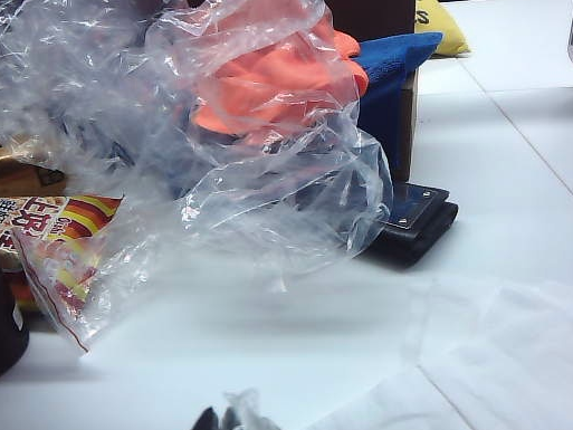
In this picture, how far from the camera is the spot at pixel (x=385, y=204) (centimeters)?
Approximately 38.0 centimeters
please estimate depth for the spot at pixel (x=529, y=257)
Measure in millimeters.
Approximately 382 millimeters
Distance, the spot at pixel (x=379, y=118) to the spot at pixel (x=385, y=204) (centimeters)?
Approximately 12.0 centimeters
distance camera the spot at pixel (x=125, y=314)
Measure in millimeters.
Approximately 354 millimeters
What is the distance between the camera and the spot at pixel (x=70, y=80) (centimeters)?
Approximately 43.1 centimeters
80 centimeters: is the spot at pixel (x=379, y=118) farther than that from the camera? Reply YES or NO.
NO
